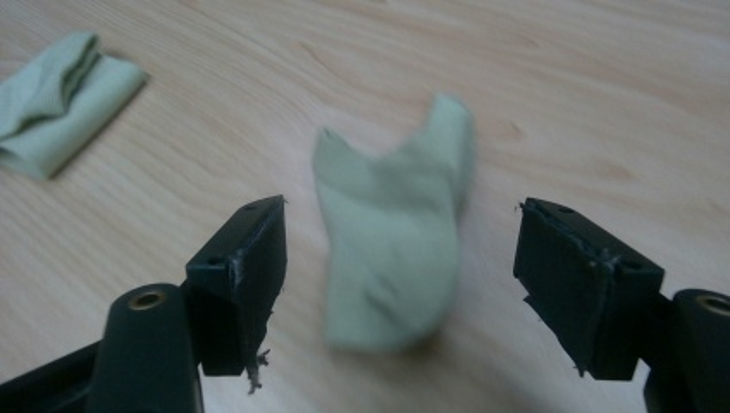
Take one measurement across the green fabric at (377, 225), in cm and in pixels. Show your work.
Physical size ≈ 5.4 cm
Opposite edges: (327, 229), (455, 220)
Size in the image = √((455 - 327)² + (229 - 220)²) = 128 px
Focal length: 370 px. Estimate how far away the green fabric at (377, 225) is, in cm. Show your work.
Distance from the camera = focal length · physical size / size in the image = 370 · 5.4 / 128 = 15.6 cm
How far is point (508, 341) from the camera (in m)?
0.137
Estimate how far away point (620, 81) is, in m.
0.189
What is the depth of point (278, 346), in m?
0.145
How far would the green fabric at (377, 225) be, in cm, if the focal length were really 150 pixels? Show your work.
Distance from the camera = focal length · physical size / size in the image = 150 · 5.4 / 128 = 6.3 cm
